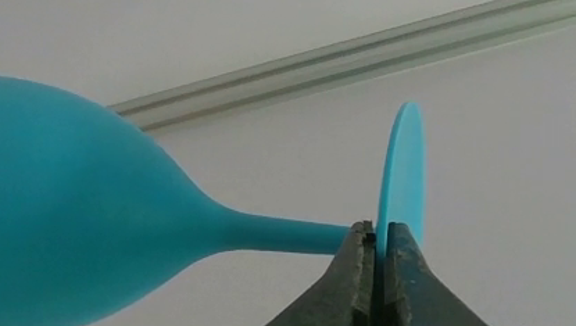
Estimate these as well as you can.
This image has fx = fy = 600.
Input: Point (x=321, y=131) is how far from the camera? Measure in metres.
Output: Somewhere near 0.567 m.
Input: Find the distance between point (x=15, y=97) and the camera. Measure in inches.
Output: It's about 6.7 in away.
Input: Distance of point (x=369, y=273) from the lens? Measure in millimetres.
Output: Roughly 105 mm from the viewpoint.
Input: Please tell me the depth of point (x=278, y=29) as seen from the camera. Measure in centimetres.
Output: Roughly 56.5 cm from the viewpoint.
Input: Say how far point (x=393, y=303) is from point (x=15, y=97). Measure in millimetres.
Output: It's about 124 mm.
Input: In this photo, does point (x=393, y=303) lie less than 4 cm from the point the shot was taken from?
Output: no
